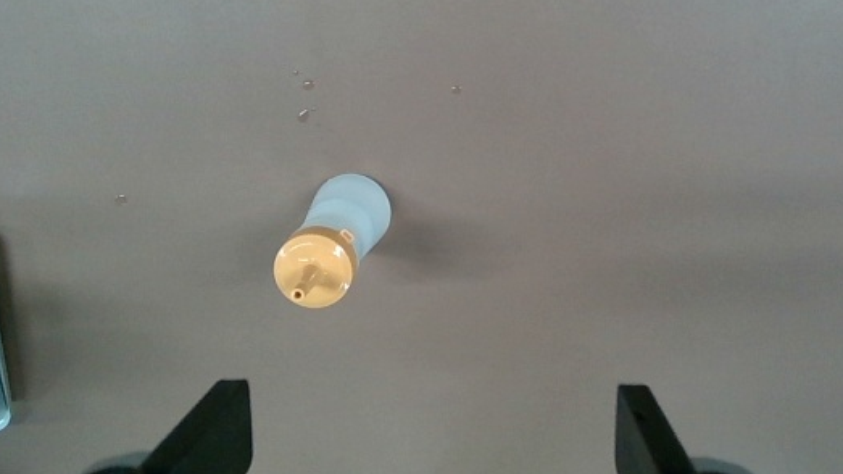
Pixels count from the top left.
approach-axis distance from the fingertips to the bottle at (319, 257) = 25.2 centimeters.
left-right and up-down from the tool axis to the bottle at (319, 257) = Left by 9.3 centimeters / down by 2.7 centimeters.
